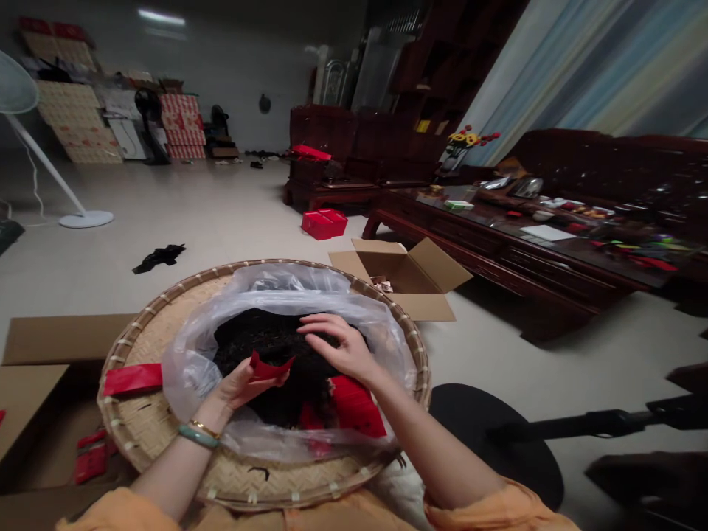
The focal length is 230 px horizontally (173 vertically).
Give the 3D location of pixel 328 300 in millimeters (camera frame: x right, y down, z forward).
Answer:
(-55, 101, 501)

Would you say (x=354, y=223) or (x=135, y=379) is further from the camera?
(x=354, y=223)

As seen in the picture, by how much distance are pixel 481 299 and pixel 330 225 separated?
117.2 cm

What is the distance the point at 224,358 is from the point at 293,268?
342 millimetres

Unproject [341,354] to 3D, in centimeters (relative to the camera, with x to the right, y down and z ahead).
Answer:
(-1.8, 15.4, 30.6)

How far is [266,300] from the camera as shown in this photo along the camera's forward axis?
0.434 m

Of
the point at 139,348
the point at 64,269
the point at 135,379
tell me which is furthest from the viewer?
the point at 64,269

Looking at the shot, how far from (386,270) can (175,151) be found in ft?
16.751

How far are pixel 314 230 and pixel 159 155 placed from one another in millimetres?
4090

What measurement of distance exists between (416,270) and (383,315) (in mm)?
771

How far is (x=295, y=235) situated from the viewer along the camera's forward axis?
183.4 centimetres

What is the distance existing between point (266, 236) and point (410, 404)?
5.578ft

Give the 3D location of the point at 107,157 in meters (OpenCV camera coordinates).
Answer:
(-4.017, -2.390, 2.944)

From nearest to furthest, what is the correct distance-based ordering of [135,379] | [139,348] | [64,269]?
[135,379], [139,348], [64,269]

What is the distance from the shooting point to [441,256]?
117.2 centimetres

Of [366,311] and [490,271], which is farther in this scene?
[490,271]

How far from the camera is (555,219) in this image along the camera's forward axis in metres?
1.645

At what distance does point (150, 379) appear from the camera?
0.371m

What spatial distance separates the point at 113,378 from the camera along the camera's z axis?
33.6cm

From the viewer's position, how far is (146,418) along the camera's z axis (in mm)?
343

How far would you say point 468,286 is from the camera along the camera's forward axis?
1.568 meters

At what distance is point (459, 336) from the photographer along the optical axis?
1.362 meters
